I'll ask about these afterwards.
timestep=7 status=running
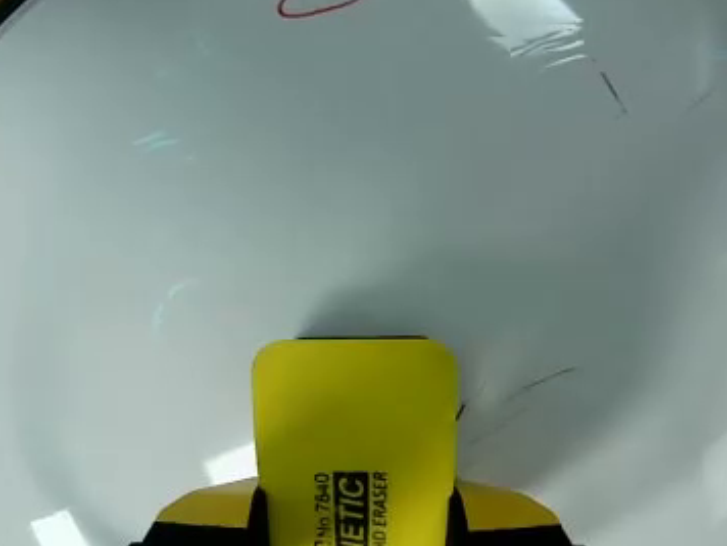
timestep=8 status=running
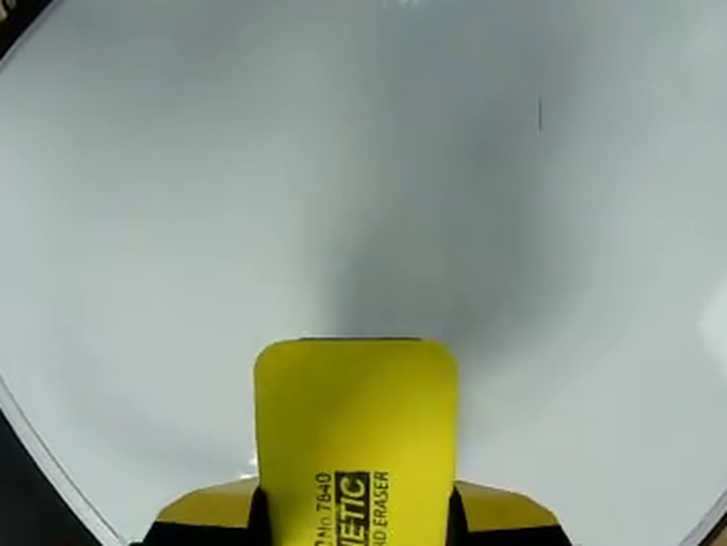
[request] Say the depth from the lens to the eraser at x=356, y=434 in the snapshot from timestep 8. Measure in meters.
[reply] ~0.090 m
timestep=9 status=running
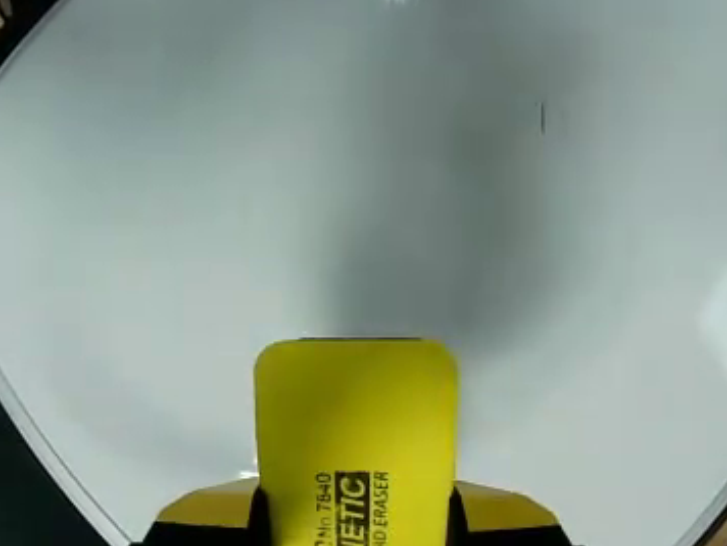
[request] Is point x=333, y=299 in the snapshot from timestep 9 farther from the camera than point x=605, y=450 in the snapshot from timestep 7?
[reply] Yes
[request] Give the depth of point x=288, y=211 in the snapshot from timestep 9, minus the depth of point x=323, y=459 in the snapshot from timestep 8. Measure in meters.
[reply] 0.111 m
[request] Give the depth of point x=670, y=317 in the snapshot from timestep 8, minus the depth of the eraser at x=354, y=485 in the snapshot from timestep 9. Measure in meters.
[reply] 0.098 m
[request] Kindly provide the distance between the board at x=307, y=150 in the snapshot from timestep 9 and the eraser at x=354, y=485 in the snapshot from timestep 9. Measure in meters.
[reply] ~0.157 m
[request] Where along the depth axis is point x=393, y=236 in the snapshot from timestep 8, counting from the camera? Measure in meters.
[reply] ~0.193 m
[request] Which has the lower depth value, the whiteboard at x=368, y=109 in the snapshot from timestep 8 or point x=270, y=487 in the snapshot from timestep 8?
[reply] Point x=270, y=487 in the snapshot from timestep 8
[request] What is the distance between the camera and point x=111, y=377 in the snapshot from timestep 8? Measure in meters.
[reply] ~0.194 m
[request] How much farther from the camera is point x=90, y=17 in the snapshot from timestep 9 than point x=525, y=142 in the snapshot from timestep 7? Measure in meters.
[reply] 0.087 m
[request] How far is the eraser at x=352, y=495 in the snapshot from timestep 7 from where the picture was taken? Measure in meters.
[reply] ~0.087 m
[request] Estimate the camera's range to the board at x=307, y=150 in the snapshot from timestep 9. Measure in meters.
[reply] ~0.201 m
